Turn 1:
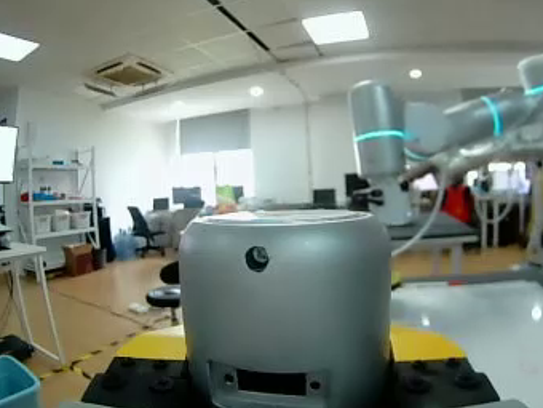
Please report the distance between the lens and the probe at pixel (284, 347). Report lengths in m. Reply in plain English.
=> Depth: 0.07 metres.
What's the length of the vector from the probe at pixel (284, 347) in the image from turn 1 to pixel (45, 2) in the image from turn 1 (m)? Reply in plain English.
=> Around 3.20 metres, point to point.
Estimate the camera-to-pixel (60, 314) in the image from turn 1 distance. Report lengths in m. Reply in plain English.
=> It's about 2.45 metres away.
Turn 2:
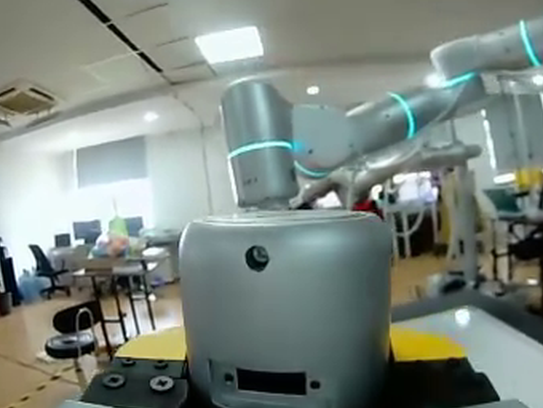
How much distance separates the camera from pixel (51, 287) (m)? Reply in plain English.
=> Looks like 4.42 metres.
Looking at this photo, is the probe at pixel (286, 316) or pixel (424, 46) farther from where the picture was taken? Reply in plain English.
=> It would be pixel (424, 46).
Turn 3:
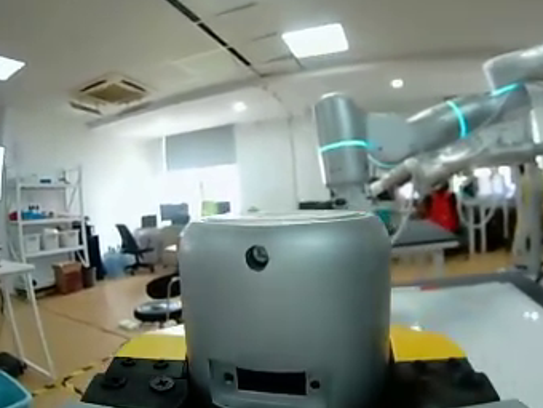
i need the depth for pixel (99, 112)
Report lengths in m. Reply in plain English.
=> Close to 4.58 metres.
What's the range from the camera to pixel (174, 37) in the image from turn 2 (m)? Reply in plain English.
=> I'd say 2.78 metres.
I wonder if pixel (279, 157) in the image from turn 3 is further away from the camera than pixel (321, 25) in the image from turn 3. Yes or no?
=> Yes
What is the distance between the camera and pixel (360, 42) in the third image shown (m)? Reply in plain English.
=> Around 3.30 metres.
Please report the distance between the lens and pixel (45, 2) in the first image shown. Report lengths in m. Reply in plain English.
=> I'd say 1.99 metres.
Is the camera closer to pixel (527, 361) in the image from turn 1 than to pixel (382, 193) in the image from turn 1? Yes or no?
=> Yes
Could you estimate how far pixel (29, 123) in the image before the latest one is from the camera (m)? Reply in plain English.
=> Roughly 3.93 metres.
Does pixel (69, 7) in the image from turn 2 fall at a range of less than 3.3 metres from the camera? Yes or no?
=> Yes
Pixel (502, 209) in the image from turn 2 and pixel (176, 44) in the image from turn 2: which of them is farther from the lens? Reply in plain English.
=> Pixel (176, 44) in the image from turn 2 is further.
